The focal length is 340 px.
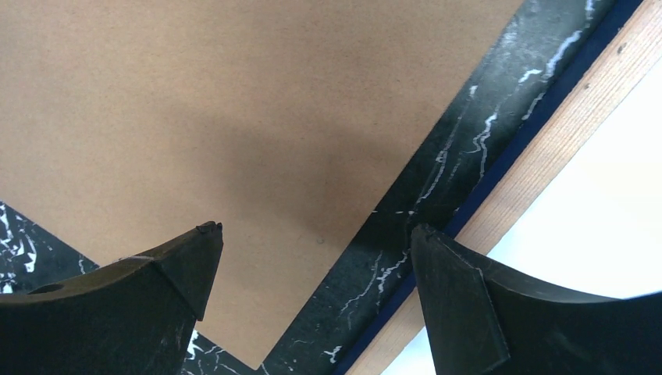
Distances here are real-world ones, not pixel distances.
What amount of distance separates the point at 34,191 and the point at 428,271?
0.819ft

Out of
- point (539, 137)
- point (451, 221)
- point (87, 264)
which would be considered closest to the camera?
point (539, 137)

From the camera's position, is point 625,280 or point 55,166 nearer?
point 625,280

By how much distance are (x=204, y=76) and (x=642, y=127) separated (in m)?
0.18

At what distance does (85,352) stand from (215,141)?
11.7cm

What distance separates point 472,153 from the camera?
142 mm

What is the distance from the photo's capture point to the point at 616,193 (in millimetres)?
133

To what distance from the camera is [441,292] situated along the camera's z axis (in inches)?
4.34

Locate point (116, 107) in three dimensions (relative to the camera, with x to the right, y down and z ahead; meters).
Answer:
(-0.113, -0.044, 0.176)

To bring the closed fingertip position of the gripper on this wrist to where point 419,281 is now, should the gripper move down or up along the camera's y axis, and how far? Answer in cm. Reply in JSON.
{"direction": "down", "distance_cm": 1.9}

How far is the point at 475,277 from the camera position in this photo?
8.6 centimetres

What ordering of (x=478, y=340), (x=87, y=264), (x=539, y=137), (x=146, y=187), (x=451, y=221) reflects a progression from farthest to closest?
(x=87, y=264) > (x=146, y=187) > (x=451, y=221) > (x=539, y=137) > (x=478, y=340)

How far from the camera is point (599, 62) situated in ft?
0.37

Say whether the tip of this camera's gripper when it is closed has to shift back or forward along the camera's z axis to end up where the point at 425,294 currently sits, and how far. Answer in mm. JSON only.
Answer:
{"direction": "back", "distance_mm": 22}

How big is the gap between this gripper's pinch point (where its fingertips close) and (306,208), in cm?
2.3

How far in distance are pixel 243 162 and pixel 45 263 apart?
19.5 cm

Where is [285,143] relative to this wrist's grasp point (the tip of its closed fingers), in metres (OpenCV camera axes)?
(-0.014, -0.040, 0.011)

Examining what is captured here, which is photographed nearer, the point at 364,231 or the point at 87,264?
the point at 364,231

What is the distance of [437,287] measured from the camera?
0.12m

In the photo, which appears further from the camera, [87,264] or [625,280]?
[87,264]

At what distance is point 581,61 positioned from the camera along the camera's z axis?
118 millimetres

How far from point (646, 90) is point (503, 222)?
6.7cm

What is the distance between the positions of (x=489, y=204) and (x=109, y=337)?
136 millimetres

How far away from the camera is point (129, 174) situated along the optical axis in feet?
0.62

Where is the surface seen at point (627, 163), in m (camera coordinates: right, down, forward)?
(0.113, -0.010, 0.128)

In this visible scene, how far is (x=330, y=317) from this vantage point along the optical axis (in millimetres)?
195

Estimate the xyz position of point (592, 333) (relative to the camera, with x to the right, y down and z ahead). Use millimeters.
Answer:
(39, 21, 50)
